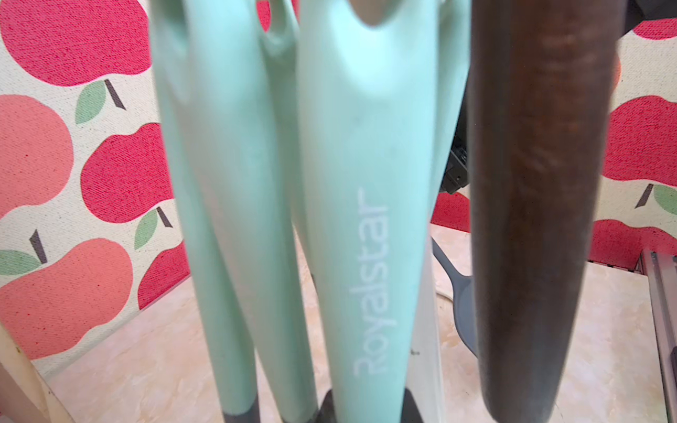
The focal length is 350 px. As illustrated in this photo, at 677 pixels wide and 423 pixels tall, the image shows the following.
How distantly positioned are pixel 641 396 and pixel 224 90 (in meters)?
0.533

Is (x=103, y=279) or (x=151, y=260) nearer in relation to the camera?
(x=103, y=279)

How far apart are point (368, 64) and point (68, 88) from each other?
0.600m

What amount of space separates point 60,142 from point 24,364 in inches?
11.65

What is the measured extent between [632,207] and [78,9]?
2.890ft

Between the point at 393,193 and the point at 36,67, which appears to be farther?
the point at 36,67

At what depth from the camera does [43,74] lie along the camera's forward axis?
481 millimetres

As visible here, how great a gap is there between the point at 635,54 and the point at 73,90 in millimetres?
787

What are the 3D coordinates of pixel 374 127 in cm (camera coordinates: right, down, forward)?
(0.5, -1.1, 5.0)

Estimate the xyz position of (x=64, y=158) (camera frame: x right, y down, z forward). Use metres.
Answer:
(-0.369, -0.069, 0.512)

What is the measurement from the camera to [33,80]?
1.556 ft

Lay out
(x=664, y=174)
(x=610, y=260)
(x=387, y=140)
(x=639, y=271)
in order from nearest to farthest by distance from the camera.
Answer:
(x=387, y=140) < (x=664, y=174) < (x=639, y=271) < (x=610, y=260)

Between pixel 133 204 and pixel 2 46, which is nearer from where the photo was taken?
pixel 2 46

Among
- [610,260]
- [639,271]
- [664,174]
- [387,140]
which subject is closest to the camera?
[387,140]

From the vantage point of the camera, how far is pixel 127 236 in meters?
0.592

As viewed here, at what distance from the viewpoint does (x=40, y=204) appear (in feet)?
1.640

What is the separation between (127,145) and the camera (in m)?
0.573

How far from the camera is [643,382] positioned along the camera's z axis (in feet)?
1.281

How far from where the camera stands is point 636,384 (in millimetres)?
389

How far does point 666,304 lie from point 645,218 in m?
0.146

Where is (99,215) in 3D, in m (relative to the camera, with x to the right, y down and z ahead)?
(-0.352, 0.004, 0.557)

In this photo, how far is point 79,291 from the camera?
55.2 cm

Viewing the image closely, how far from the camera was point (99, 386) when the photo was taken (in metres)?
0.496
